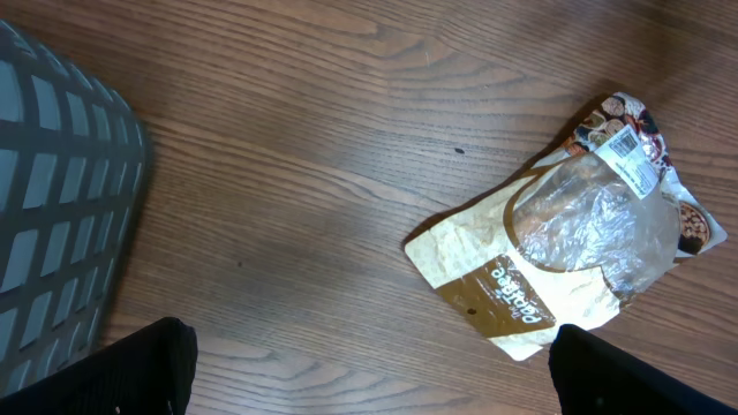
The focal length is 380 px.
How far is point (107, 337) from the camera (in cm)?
30.1
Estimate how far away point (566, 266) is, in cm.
28.0
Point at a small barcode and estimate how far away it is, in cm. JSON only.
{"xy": [624, 144], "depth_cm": 28.8}
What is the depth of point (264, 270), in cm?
30.9
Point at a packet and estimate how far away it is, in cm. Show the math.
Location: (539, 259)
Edges: (460, 312), (671, 165)
Apparent span = sqrt((671 - 460)^2 + (312 - 165)^2) = 257 px
Real span ≈ 20.2 cm
Depth = focal length * real span / apparent span = 380 * 20.2 / 257 = 29.9 cm
